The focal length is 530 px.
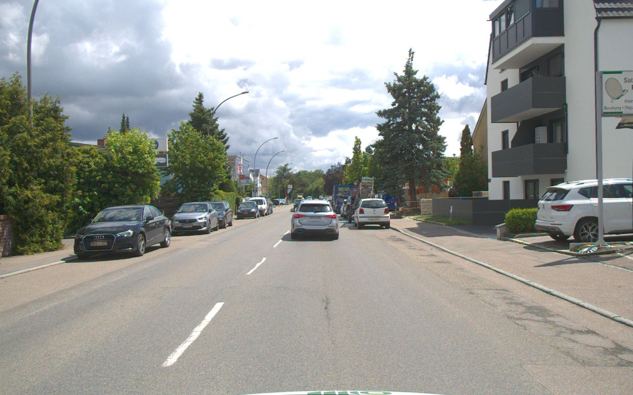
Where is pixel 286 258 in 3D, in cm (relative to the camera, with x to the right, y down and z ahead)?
(-93, 160, 1391)

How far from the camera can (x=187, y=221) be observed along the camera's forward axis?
23763 mm

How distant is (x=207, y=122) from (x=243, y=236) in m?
35.0

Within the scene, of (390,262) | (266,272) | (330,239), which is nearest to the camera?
(266,272)

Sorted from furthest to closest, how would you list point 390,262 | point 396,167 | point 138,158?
point 396,167
point 138,158
point 390,262

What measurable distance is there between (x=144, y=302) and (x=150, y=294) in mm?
864

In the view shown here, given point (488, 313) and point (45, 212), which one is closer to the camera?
point (488, 313)

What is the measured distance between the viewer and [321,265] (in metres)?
12.7

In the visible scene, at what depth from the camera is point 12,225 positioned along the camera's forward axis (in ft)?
51.3

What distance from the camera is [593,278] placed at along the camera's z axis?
9629 millimetres

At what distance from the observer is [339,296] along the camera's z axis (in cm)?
863

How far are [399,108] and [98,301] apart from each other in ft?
118

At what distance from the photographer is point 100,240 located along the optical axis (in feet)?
47.0

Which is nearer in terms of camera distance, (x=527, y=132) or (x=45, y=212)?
(x=45, y=212)

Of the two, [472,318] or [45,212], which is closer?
[472,318]

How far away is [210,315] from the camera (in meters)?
7.14

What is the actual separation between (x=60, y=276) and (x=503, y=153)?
2204 cm

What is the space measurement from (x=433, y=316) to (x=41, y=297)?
6526 millimetres

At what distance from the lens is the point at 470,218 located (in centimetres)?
2616

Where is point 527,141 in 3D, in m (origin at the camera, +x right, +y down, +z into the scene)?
(10.12, -2.48, 26.20)

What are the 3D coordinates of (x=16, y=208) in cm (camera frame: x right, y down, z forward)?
(-891, 39, 1556)

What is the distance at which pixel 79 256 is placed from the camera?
14942mm

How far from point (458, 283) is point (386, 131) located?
32141 mm
